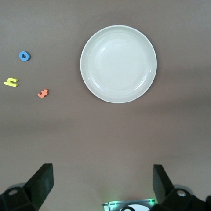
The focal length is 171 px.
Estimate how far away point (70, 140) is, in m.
0.55
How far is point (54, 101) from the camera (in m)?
0.50
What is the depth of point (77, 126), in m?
0.53
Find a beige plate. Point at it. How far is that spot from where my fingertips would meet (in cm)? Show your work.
Where the fingertips would meet: pixel (104, 168), depth ~ 16.4 cm
Beige plate: pixel (118, 64), depth ~ 45.6 cm
Forward = object depth - fingertip depth = 45.6 - 16.4 = 29.2 cm
Right of the fingertips ~ 1.7 cm
Down from the fingertips ~ -17.2 cm
Total distance = sqrt(forward**2 + right**2 + down**2) = sqrt(29.2**2 + 1.7**2 + (-17.2)**2) = 33.9 cm
